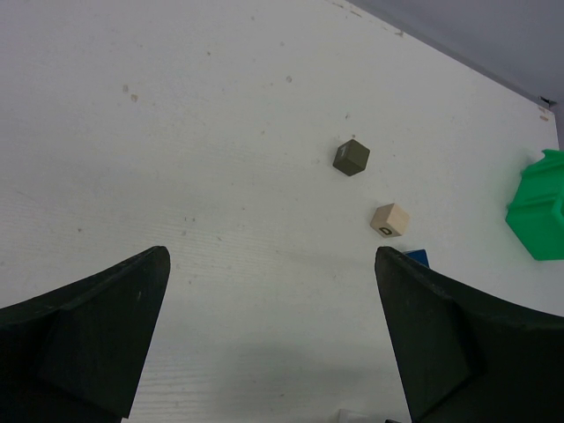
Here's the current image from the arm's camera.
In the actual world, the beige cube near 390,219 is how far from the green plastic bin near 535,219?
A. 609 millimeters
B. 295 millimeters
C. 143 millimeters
B

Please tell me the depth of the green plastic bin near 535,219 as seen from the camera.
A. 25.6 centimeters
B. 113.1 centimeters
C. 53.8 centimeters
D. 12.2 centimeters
C

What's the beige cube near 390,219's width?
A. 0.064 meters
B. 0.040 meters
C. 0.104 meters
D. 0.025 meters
B

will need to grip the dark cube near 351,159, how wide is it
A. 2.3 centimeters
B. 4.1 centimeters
B

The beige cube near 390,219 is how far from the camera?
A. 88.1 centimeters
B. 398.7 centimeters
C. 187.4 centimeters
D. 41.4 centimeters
D

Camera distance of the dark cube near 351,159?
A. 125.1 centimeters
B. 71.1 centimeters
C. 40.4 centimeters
C

